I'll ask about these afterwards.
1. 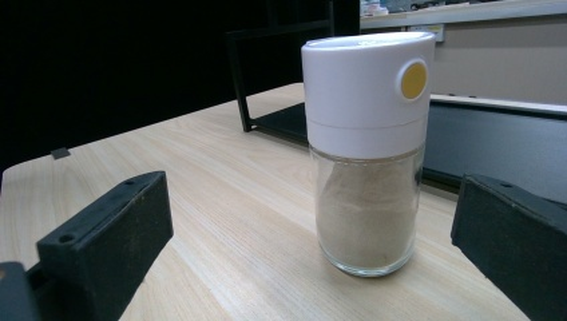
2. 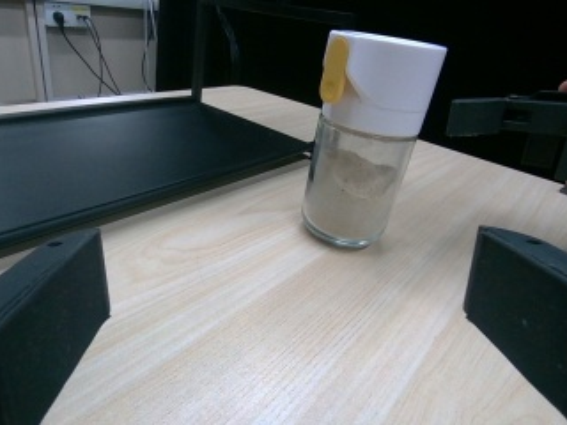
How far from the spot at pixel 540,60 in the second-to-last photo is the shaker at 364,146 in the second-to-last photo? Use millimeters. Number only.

1584

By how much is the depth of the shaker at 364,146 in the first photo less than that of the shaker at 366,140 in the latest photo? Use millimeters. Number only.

94

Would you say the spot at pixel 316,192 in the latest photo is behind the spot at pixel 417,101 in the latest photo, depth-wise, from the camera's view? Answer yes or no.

Yes

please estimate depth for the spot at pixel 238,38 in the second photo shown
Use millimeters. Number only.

1468

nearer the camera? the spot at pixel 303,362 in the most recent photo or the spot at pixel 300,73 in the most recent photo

spot at pixel 303,362 in the most recent photo

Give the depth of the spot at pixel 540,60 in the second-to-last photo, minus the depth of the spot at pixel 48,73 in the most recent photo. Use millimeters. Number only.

-193

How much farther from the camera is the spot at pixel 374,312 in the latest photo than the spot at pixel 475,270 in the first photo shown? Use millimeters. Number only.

58

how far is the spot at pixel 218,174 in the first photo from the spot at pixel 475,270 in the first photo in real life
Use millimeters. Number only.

236

